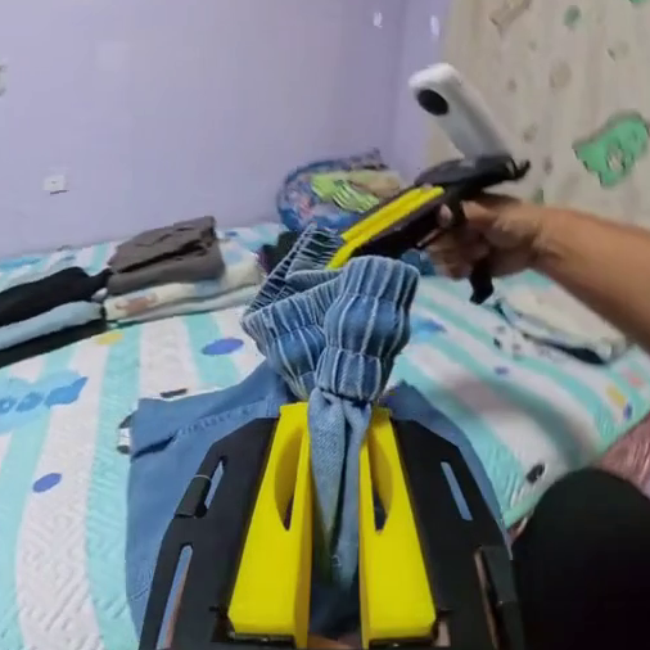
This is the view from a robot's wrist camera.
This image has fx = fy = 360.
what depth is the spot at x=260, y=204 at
approx. 1.906 m
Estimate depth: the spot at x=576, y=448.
approx. 0.478 m
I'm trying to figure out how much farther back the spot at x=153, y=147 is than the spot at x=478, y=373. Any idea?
approx. 0.919 m
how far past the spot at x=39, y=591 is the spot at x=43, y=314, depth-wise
approx. 0.450 m
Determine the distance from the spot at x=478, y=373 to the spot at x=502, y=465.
approx. 0.240 m
